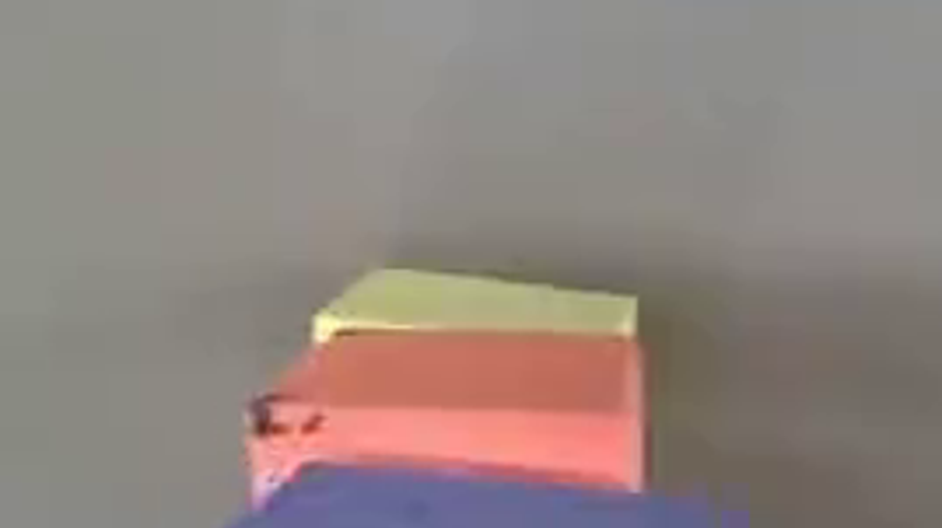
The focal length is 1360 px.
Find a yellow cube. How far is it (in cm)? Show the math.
Location: (393, 298)
Opposite edges: (327, 306), (635, 302)
Size in pixels = √((635 − 327)² + (306 − 302)²) = 308 px
Physical size ≈ 7.0 cm
Distance from the camera = focal length × physical size / size in pixels = 1360 × 7.0 / 308 = 30.9 cm
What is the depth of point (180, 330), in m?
0.33
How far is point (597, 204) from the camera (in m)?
0.31
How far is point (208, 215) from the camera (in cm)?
32.4
